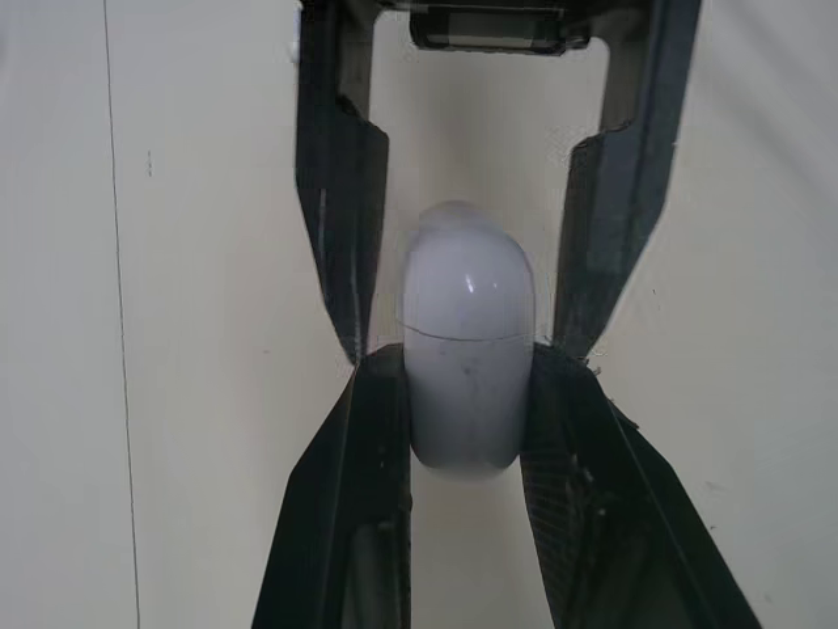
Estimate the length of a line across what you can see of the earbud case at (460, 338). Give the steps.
Actual size ≈ 2.0 cm
Edge pixels: (403, 338), (533, 338)
Size in pixels = 533 − 403 = 130 px
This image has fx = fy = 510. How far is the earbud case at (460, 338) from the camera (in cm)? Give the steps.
Distance = focal length × actual size ÷ size in pixels = 510 × 2.0 ÷ 130 = 7.8 cm
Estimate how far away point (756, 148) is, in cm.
19.0
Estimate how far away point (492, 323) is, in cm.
7.3
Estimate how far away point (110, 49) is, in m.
0.33
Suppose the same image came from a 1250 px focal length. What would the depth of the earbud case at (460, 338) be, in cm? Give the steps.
Distance = focal length × actual size ÷ size in pixels = 1250 × 2.0 ÷ 130 = 19.2 cm
